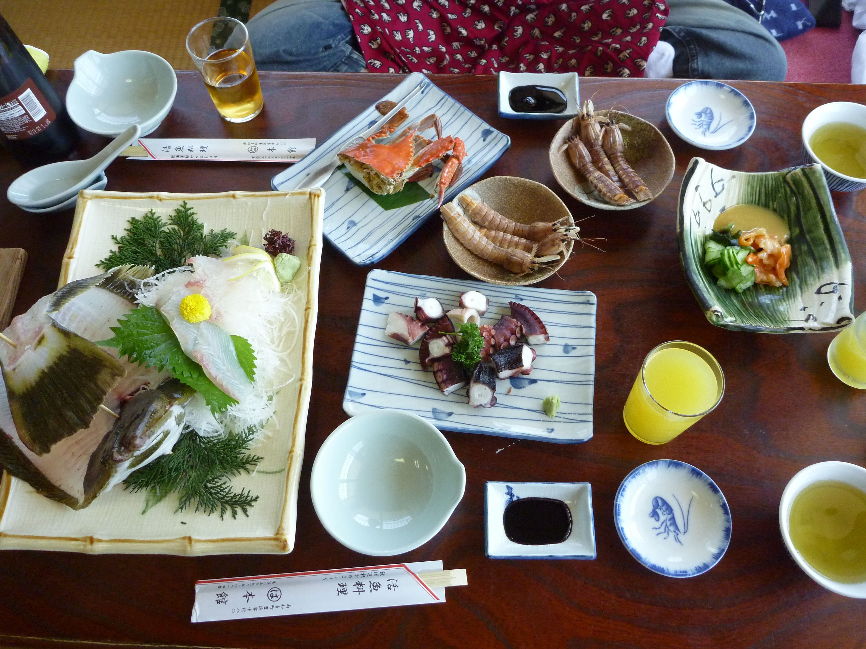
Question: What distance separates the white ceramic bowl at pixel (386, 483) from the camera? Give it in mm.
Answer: 516 millimetres

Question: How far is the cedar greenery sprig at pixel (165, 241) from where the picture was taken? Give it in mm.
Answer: 574 millimetres

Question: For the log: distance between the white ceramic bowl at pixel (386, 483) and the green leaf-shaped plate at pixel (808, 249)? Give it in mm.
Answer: 431 millimetres

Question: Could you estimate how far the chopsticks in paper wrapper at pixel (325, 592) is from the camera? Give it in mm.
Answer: 483 millimetres

